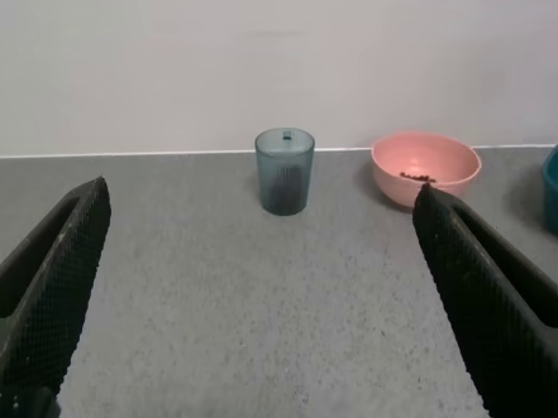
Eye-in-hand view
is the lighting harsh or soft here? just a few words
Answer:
soft and fairly even
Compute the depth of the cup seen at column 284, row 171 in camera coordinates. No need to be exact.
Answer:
58 cm
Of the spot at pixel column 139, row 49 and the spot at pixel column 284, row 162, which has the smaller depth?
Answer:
The spot at pixel column 284, row 162
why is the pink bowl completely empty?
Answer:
it isn't empty, there are some small dark bits inside it.
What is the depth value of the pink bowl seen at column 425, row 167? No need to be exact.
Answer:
68 cm
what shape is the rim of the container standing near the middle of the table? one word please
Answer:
round
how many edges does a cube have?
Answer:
a cube has twelve edges.
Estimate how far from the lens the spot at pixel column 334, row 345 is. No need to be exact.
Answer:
45 cm
